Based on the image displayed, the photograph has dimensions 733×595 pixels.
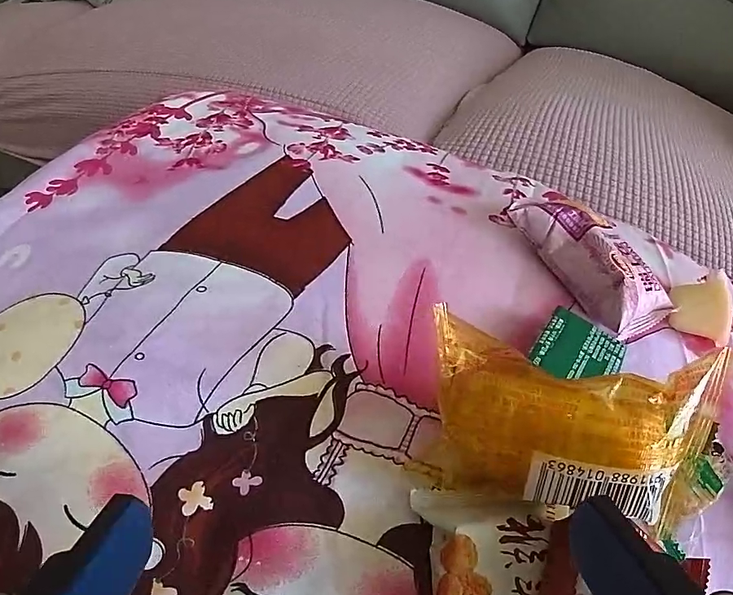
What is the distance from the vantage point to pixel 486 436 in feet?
0.474

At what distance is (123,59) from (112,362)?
50.1cm

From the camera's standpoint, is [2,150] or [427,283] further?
[2,150]

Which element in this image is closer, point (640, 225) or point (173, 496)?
point (173, 496)

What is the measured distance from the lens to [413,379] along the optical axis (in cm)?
21.0

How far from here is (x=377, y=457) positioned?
0.187m

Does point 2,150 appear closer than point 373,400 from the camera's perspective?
No

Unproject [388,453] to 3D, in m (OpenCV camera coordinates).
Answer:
(0.009, 0.061, 0.189)

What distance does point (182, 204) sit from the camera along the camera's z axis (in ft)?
0.872

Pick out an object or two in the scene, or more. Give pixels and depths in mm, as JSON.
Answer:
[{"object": "orange packet", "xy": [572, 422], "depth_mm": 131}]

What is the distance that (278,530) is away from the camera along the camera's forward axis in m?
0.163

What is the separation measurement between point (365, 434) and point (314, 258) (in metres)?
0.094

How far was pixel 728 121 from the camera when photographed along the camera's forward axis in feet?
1.856

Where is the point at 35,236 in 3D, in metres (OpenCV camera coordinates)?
(-0.187, -0.040, 0.239)

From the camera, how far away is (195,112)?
0.357 meters

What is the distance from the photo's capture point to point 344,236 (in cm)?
26.3

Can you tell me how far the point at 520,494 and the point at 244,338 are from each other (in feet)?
0.417

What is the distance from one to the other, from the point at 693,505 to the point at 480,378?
115 mm
